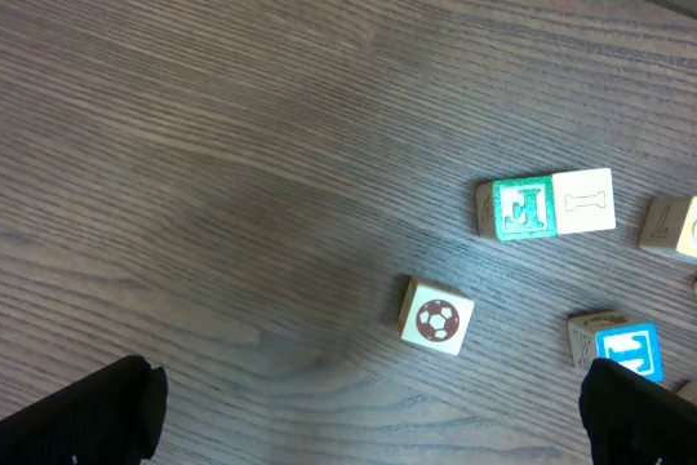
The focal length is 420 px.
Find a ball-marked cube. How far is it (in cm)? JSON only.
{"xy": [435, 315], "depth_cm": 21.0}
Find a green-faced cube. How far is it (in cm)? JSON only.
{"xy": [515, 200], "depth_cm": 20.8}
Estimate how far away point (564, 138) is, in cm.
23.8
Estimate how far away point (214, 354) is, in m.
0.245
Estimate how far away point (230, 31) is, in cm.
24.1
